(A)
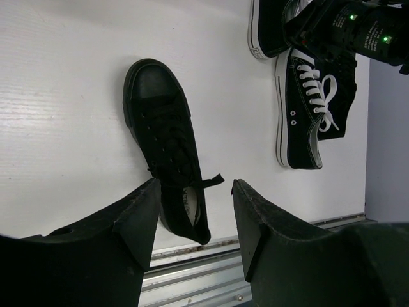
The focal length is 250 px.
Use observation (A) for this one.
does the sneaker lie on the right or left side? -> right
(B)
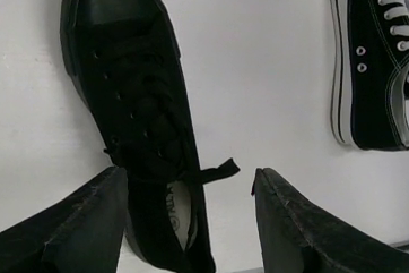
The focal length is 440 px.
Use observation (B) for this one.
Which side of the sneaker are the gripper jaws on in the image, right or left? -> left
